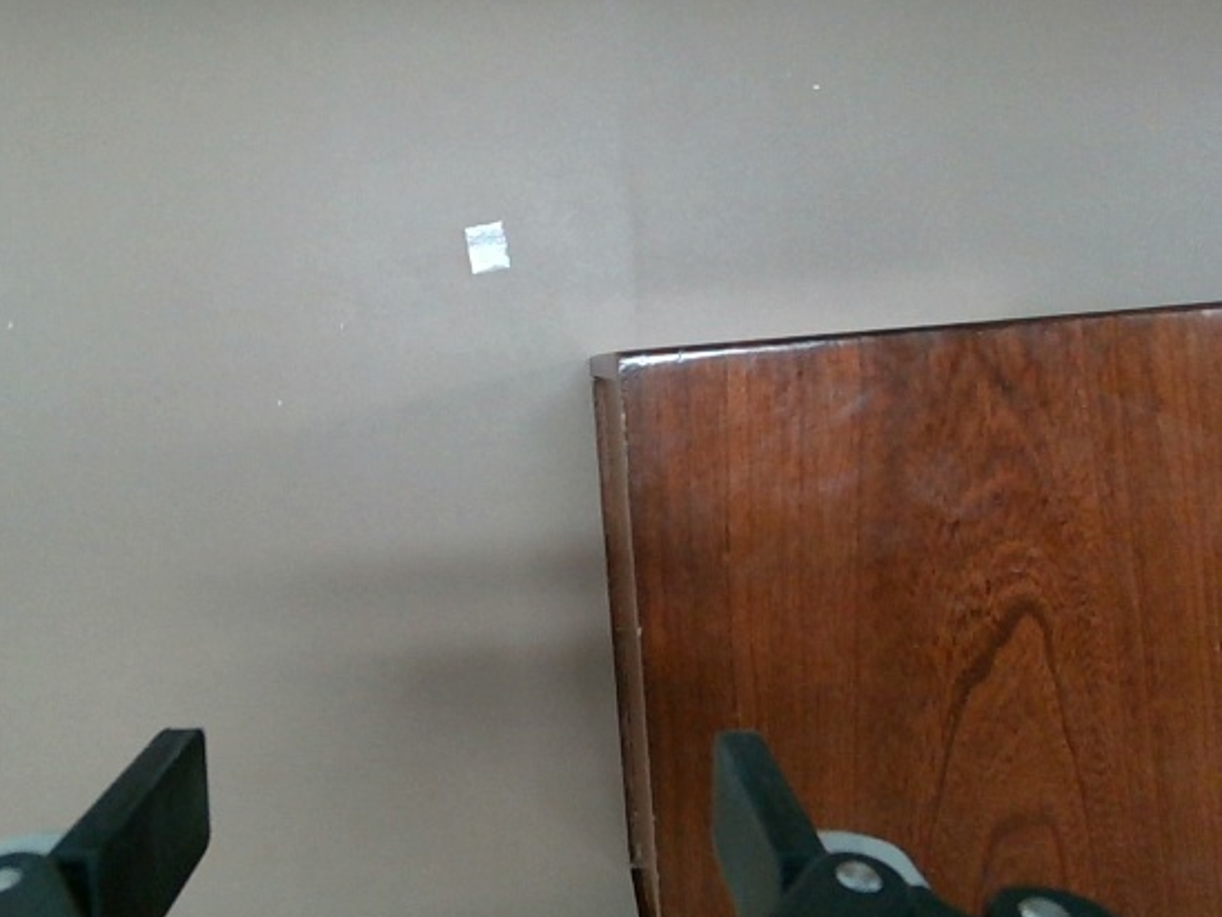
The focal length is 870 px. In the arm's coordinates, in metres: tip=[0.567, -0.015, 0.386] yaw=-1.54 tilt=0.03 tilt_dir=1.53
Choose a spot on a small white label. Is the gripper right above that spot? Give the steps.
Small white label: at (488, 243)
Going straight down, the gripper lands at: (521, 469)
Gap right in the picture ≈ -0.019 m
Gap up in the picture ≈ 0.146 m
Picture right, in the arm's axes = (cos(yaw), sin(yaw)) = (cos(-1.54), sin(-1.54)) = (0.031, -1.000)
Picture up, in the arm's axes = (-sin(yaw), cos(yaw)) = (1.000, 0.031)
Move = gap right · picture right + gap up · picture up = -0.019 · (0.031, -1.000) + 0.146 · (1.000, 0.031) = (0.145, 0.024) m
New position = tip + move = (0.567, -0.015) + (0.145, 0.024) = (0.712, 0.009) m
Length of the move = √(0.145² + 0.024²) = 0.147 m
Lined up (within 0.02 m)? 0.147 ≥ 0.02, so no
